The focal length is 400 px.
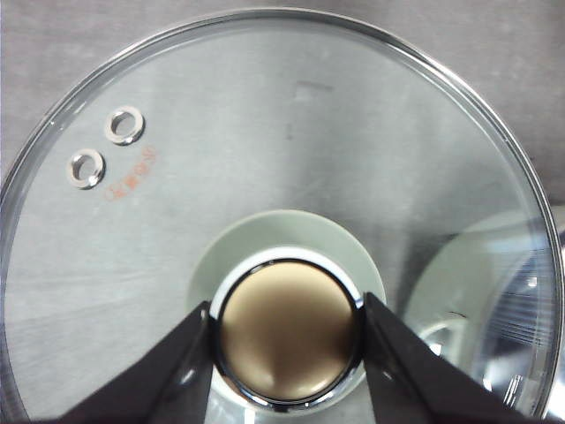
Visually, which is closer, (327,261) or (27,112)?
(327,261)

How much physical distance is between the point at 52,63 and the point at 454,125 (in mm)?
389

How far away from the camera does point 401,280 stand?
15.42 inches

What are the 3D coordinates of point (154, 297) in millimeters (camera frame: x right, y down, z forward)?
(-133, 82, 386)

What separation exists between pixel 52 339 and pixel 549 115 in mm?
517

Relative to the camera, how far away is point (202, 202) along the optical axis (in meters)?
0.389

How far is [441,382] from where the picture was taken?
0.264 ft

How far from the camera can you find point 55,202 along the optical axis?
0.372 meters

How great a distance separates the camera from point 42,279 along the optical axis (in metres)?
0.380

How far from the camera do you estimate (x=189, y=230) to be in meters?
0.389

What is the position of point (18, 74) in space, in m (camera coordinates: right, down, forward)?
(-0.260, -0.129, 0.379)

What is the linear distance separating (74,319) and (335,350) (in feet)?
1.150

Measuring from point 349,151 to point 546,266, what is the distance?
0.242m

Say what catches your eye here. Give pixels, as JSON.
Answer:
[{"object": "glass lid", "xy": [266, 177]}]

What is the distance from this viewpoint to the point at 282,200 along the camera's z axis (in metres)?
0.388

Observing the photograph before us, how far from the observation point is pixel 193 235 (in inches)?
15.28

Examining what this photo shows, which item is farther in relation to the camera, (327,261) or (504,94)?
(504,94)
